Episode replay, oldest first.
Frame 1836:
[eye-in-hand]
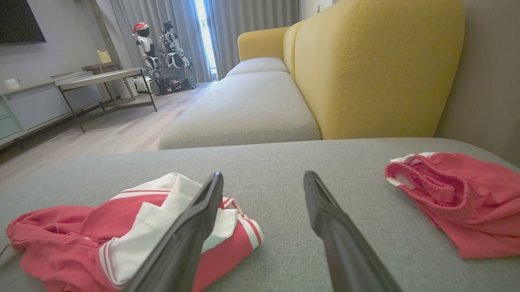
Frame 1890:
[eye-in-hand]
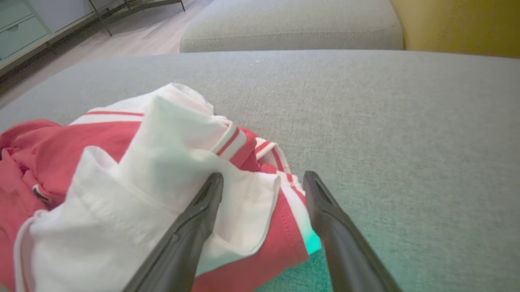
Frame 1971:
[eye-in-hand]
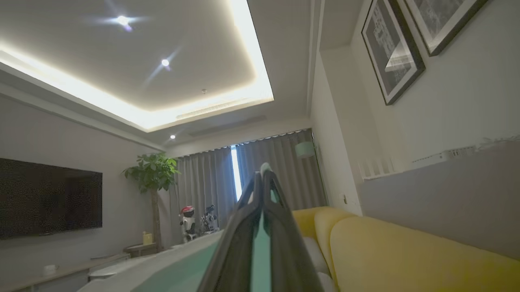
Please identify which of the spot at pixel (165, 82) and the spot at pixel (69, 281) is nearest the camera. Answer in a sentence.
That's the spot at pixel (69, 281).

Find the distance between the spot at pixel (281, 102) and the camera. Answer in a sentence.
The depth is 324.6 cm.

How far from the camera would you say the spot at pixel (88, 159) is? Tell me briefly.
250.7 cm, roughly.

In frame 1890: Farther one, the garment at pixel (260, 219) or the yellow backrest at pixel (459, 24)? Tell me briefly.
Looks like the yellow backrest.

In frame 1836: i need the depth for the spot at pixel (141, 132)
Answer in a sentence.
It's 171.3 cm away.

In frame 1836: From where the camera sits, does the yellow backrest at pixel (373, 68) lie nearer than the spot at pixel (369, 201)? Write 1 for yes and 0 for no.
0

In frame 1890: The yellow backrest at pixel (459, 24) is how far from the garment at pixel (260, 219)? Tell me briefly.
roughly 48.7 cm

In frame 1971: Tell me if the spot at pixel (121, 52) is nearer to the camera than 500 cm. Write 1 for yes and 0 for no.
1

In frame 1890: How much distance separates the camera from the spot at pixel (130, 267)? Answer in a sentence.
The spot at pixel (130, 267) sits about 7.7 cm away.

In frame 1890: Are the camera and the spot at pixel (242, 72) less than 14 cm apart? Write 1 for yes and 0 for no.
0

